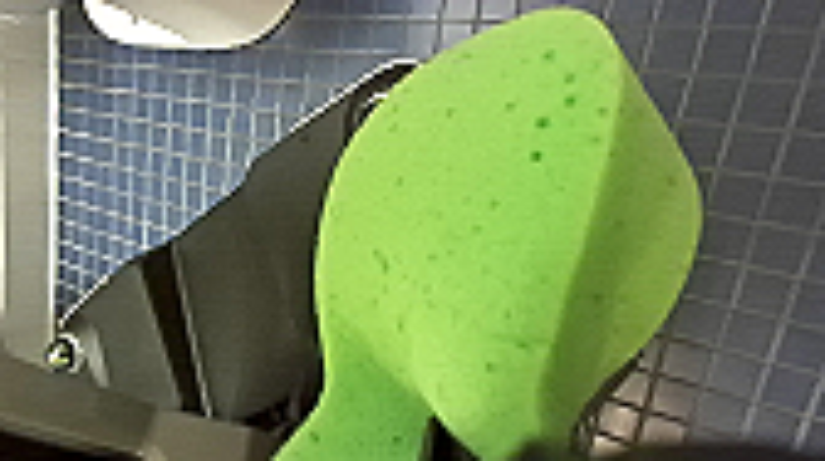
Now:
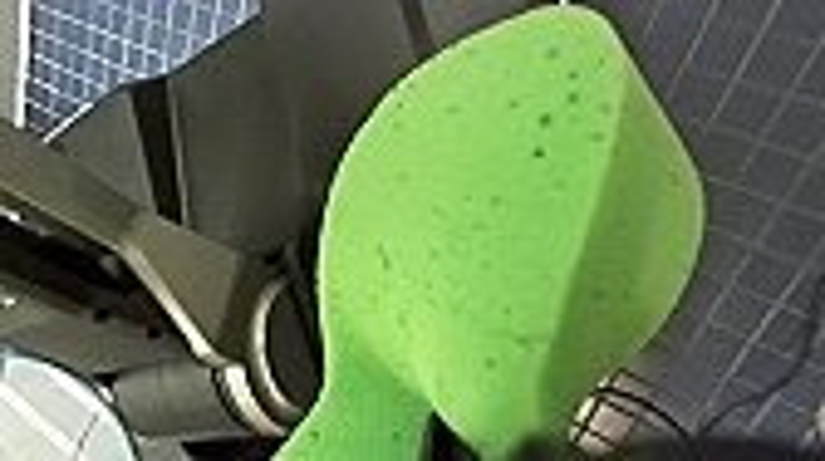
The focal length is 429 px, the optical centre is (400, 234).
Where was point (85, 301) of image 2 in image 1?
out of view
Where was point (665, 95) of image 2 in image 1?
hidden
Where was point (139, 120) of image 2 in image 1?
[150, 288]
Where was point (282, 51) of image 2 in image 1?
[266, 223]
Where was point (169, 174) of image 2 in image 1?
[180, 332]
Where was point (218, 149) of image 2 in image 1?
[222, 304]
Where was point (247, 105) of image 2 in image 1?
[243, 263]
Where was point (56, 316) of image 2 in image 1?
out of view
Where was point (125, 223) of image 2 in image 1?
[145, 429]
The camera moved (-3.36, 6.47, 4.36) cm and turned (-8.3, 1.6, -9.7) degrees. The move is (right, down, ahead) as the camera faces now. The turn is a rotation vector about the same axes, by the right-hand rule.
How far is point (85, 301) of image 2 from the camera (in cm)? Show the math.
Match in image 1: out of view, so can't triangulate
Depth ≈ 25.1 cm
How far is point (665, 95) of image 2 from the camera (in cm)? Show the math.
Match in image 1: hidden, so can't triangulate
Depth ≈ 46.7 cm
